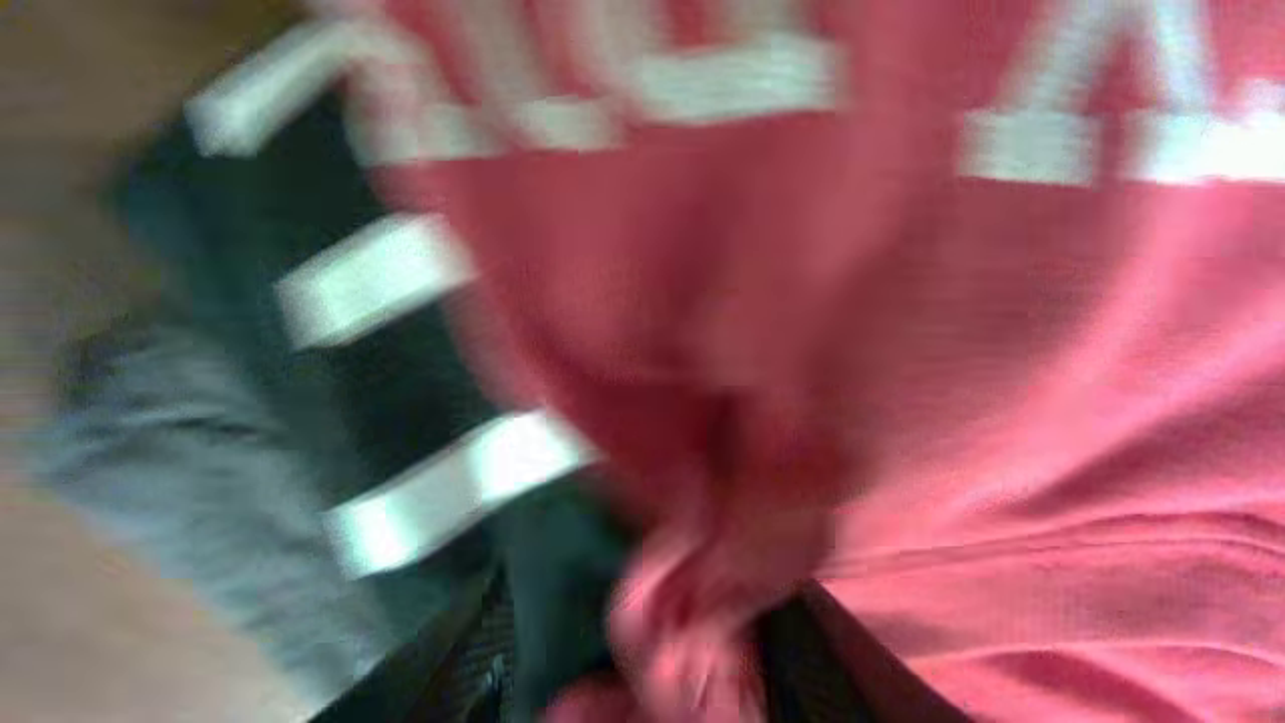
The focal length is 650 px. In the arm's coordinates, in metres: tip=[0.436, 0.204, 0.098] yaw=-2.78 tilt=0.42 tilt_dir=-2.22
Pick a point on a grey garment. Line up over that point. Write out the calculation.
Grey garment: pixel (167, 454)
Spot straight below the gripper: (595, 526)
Gap right in the image ≈ -0.079 m
Gap up in the image ≈ 0.003 m
Image right, in the arm's axes = (cos(yaw), sin(yaw)) = (cos(-2.78), sin(-2.78)) = (-0.935, -0.354)
Image up, in the arm's axes = (-sin(yaw), cos(yaw)) = (0.354, -0.935)
Move = gap right * image right + gap up * image up = -0.079 * (-0.935, -0.354) + 0.003 * (0.354, -0.935) = (0.075, 0.025) m
Target = tip + move = (0.436, 0.204) + (0.075, 0.025) = (0.511, 0.229) m
Length of the move = sqrt(0.075^2 + 0.025^2) = 0.079 m
Lined up already (within 0.02 m)? 0.079 >= 0.02, so no
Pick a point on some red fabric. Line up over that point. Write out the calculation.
Red fabric: pixel (836, 328)
Spot straight below the gripper: (595, 526)
Gap right in the image ≈ 0.042 m
Gap up in the image ≈ 0.034 m
Image right, in the arm's axes = (cos(yaw), sin(yaw)) = (cos(-2.78), sin(-2.78)) = (-0.935, -0.354)
Image up, in the arm's axes = (-sin(yaw), cos(yaw)) = (0.354, -0.935)
Move = gap right * image right + gap up * image up = 0.042 * (-0.935, -0.354) + 0.034 * (0.354, -0.935) = (-0.027, -0.047) m
Target = tip + move = (0.436, 0.204) + (-0.027, -0.047) = (0.409, 0.157) m
Length of the move = sqrt((-0.027)^2 + (-0.047)^2) = 0.054 m
Lined up already (within 0.02 m)? 0.054 >= 0.02, so no
